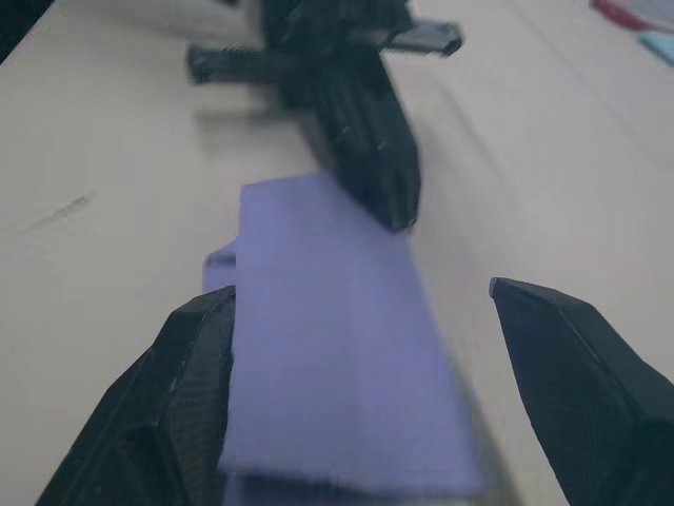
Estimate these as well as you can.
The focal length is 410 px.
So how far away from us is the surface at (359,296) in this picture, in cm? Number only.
11.4
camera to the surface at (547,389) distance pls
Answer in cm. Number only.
7.8
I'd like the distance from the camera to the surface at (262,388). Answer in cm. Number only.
8.9
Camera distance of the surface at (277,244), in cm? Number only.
11.9
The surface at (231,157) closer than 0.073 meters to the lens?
No
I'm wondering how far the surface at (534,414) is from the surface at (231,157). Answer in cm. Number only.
13.6
